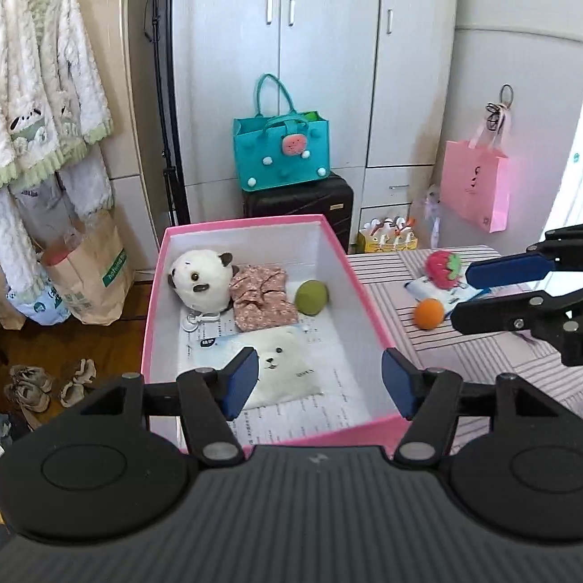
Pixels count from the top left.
Question: Could you tell me the width of the green ball, in mm?
Answer: ~39 millimeters

Question: For the green ball and the pink box, which is farther from the camera?
Answer: the green ball

